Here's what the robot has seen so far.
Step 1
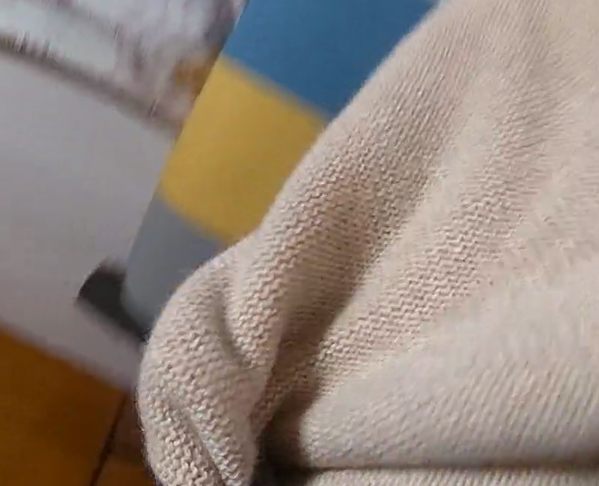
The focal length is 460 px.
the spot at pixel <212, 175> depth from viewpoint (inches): 41.1
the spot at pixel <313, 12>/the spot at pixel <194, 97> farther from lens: spot at pixel <194, 97>
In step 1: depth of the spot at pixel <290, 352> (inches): 4.0
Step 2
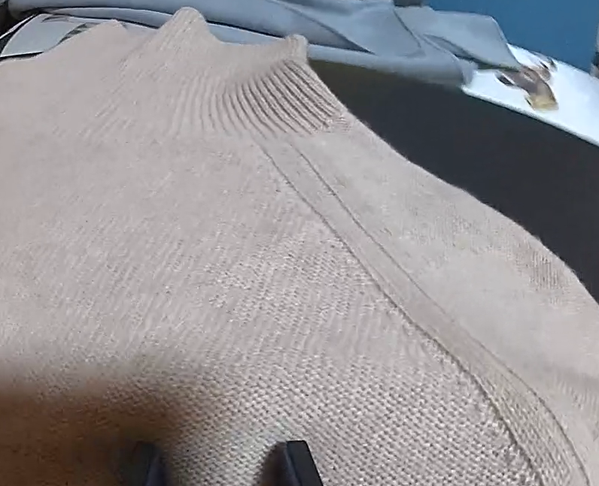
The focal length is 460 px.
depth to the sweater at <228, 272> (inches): 6.2
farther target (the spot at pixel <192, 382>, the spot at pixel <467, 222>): spot at pixel <467, 222>
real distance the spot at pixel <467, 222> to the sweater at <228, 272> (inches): 4.5
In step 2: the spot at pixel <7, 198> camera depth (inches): 7.1
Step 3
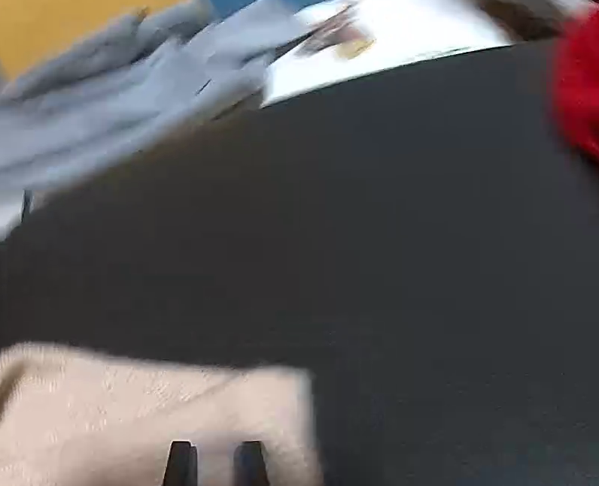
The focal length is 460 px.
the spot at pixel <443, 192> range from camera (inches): 7.6
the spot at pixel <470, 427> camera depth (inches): 4.7
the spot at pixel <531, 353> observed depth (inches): 5.1
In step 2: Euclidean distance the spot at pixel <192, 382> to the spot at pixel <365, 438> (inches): 2.0
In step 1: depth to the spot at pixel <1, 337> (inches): 59.8
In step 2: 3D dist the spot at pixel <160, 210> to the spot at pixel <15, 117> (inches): 5.3
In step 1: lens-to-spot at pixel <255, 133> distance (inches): 38.7
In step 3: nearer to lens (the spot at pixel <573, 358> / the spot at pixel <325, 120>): spot at pixel <573, 358>
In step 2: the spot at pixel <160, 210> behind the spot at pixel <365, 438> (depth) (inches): 2.5
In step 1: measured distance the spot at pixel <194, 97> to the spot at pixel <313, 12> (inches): 15.4
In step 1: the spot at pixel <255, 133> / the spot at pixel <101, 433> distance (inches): 46.5
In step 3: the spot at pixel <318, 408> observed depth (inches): 5.3
